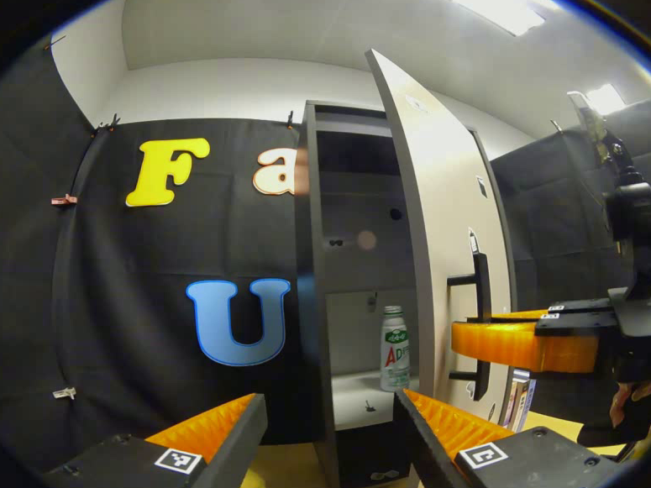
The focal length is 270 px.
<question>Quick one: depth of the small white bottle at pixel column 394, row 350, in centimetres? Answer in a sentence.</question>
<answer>The small white bottle at pixel column 394, row 350 appears at a camera distance of 47.5 centimetres.</answer>
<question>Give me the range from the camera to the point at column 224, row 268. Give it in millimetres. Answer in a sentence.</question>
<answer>From the lens, the point at column 224, row 268 is about 762 millimetres away.</answer>
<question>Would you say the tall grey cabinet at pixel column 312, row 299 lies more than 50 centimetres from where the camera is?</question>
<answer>No</answer>
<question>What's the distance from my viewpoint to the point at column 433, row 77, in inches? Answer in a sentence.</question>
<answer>The depth of the point at column 433, row 77 is 68.6 inches.</answer>
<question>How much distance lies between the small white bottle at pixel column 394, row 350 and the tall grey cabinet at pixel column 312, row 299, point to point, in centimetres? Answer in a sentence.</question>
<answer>A string stretched from the small white bottle at pixel column 394, row 350 to the tall grey cabinet at pixel column 312, row 299 would measure 23.6 centimetres.</answer>
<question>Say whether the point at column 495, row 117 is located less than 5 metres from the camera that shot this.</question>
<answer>Yes</answer>
